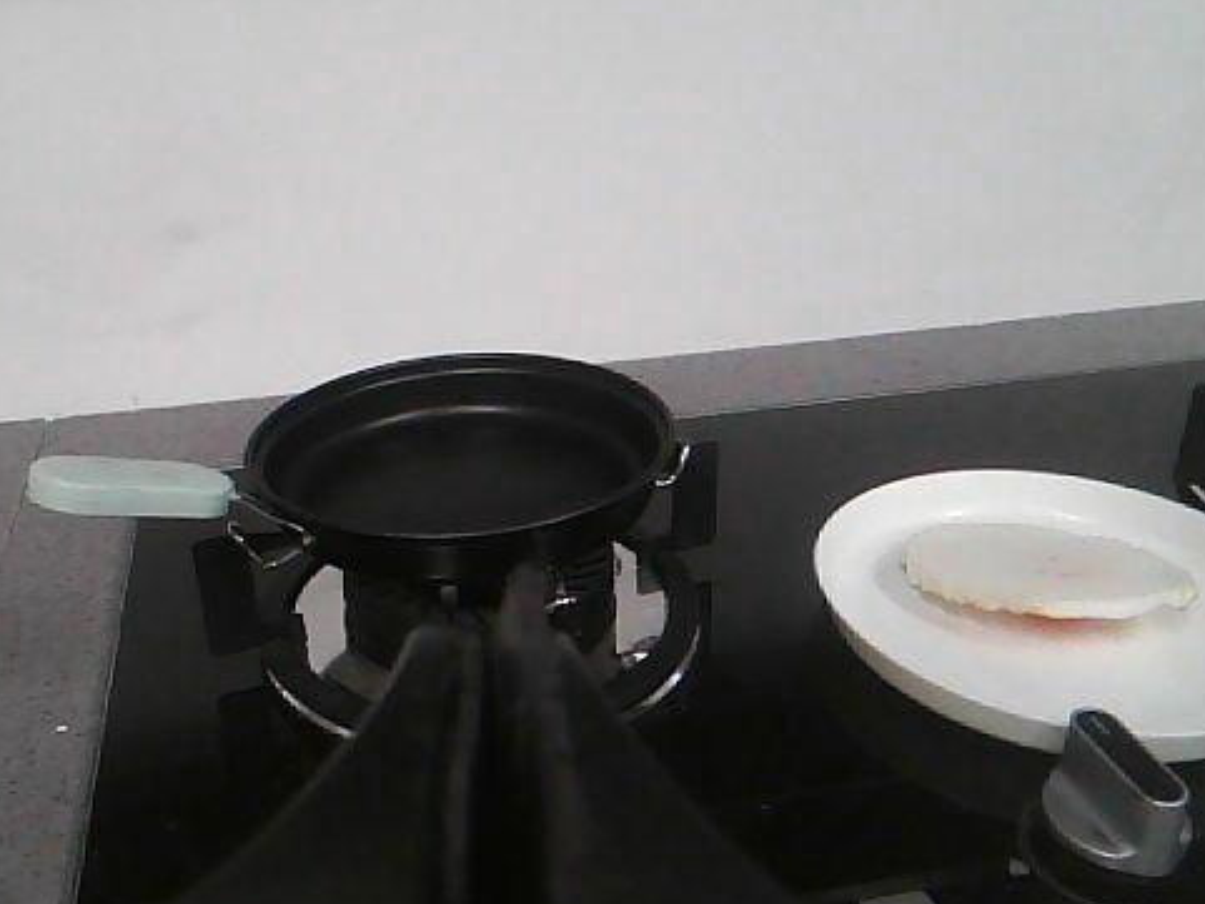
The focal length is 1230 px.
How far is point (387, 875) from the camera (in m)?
0.069
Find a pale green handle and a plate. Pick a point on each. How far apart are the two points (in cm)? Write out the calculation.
Pale green handle: at (108, 487), depth ≈ 38.7 cm
Plate: at (1198, 679), depth ≈ 45.4 cm
Difference in the image plane ≈ 38.5 cm
Depth difference = 45.4 - 38.7 = 6.7 cm
Distance = √(difference in the image plane² + depth difference²) = √(38.5² + 6.7²) = 39.1 cm
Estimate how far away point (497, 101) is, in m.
0.686
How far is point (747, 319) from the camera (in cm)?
78.5
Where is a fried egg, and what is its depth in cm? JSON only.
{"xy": [988, 567], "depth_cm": 49.2}
